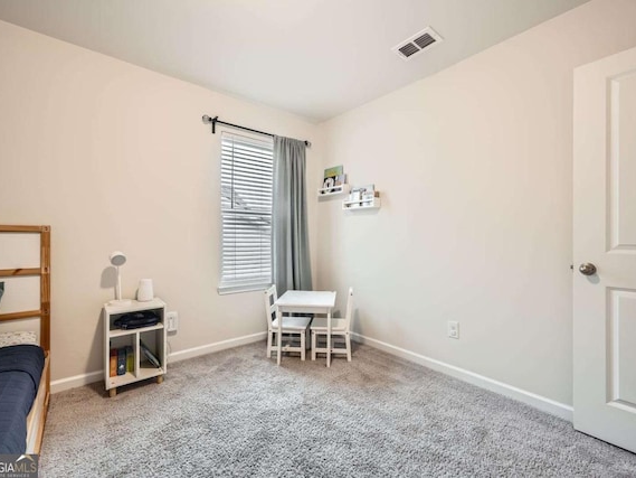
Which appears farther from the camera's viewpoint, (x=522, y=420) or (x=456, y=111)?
(x=456, y=111)

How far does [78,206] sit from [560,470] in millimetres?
3264

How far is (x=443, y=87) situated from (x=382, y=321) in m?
2.09

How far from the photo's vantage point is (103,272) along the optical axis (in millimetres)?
2310

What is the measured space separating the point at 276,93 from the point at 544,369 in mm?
3035

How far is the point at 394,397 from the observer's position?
2.01 metres

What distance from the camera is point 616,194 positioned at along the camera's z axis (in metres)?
1.53

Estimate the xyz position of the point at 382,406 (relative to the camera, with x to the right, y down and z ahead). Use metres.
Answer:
(0.42, 1.07, 1.90)

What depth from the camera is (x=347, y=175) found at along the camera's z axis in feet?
10.6

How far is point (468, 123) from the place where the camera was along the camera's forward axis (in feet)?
7.31

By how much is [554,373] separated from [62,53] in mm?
3905

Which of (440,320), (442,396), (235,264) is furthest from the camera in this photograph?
(235,264)

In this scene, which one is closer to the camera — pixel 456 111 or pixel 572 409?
pixel 572 409

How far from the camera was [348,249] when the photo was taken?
321 centimetres

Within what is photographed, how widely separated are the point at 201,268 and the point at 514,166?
8.65 feet

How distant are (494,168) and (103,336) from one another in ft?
10.3

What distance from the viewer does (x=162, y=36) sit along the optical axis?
2.07 metres

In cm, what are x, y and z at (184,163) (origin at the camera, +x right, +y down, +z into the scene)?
(-117, -66, 268)

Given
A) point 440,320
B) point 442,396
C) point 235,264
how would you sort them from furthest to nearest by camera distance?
point 235,264 > point 440,320 > point 442,396

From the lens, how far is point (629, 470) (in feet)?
4.45

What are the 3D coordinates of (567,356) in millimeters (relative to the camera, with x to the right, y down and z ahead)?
(1499, 705, 1766)

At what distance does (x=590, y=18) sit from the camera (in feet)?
5.50

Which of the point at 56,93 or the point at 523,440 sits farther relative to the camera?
the point at 56,93
